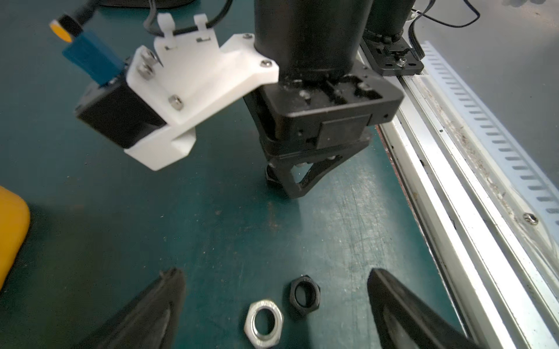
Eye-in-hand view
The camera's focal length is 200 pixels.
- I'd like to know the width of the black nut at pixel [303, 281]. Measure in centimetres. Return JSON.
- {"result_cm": 2}
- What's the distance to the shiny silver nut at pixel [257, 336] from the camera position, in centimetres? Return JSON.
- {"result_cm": 13}
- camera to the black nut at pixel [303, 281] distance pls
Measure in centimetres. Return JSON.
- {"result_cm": 14}
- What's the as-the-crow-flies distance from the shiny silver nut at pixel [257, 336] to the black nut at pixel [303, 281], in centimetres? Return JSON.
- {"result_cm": 4}
